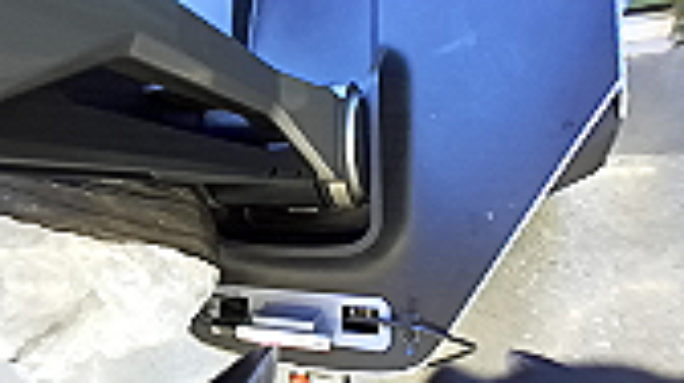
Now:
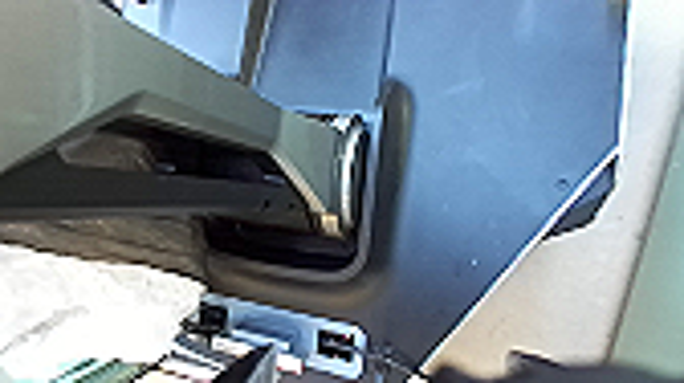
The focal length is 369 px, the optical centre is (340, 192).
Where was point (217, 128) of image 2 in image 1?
[215, 86]
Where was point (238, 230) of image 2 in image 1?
[246, 216]
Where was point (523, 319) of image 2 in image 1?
[547, 284]
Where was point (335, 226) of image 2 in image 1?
[344, 193]
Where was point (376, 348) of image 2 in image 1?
[402, 317]
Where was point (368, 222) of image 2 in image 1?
[377, 189]
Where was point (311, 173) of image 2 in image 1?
[314, 135]
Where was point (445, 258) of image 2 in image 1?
[461, 218]
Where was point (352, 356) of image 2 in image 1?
[378, 328]
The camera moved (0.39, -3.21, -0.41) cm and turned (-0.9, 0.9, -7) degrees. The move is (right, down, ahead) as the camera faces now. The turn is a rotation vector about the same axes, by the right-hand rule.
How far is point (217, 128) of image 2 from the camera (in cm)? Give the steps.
Same point in image 1: (215, 86)
Lens distortion: small
With the camera's turn undone = (215, 86) rotated by (0.9, -0.9, 7) degrees = (222, 64)
Shift in y = 64 − 128 = -64 px
Pixels from centre = 64 − 192 = -128 px
Depth = (focal length × move down − pixels from centre × move ahead) ÷ shift = (369 × (-3.21) − (-128) × (-0.41)) ÷ (-64) = (-1184.49 − 52.48) ÷ (-64) = -1236.97 ÷ (-64) = 19.3 cm
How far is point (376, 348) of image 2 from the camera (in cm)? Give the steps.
Same point in image 1: (402, 317)
Lens distortion: small
With the camera's turn undone = (402, 317) rotated by (0.9, -0.9, 7) degrees = (381, 317)
Shift in y = 317 − 348 = -31 px
Pixels from centre = 317 − 192 = 125 px
Depth = (focal length × move down − pixels from centre × move ahead) ÷ shift = (369 × (-3.21) − 125 × (-0.41)) ÷ (-31) = (-1184.49 − (-51.25)) ÷ (-31) = -1133.24 ÷ (-31) = 36.6 cm
